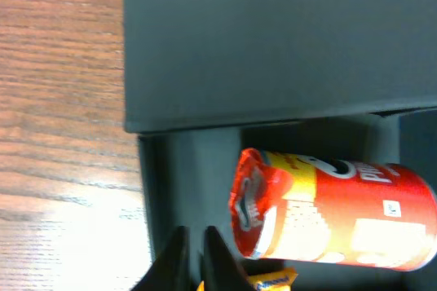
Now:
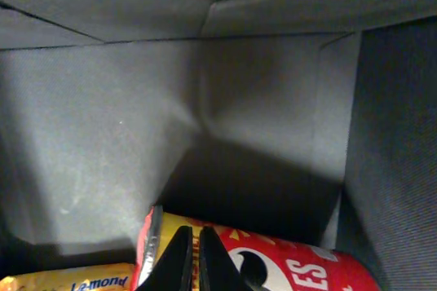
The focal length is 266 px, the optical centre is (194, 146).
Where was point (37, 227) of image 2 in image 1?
hidden
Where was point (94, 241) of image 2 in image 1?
hidden
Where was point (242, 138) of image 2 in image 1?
hidden
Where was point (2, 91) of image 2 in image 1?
[177, 158]
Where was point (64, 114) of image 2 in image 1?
[214, 172]
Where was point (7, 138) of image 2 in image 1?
[174, 188]
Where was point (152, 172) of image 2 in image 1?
hidden
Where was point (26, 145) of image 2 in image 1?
[186, 193]
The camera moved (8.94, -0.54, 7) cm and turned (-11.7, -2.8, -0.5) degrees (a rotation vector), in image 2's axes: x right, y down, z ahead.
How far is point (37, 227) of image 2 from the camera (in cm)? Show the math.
Match in image 1: hidden, so can't triangulate
Depth ~ 14.8 cm
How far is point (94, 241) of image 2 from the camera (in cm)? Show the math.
Match in image 1: hidden, so can't triangulate
Depth ~ 15.2 cm
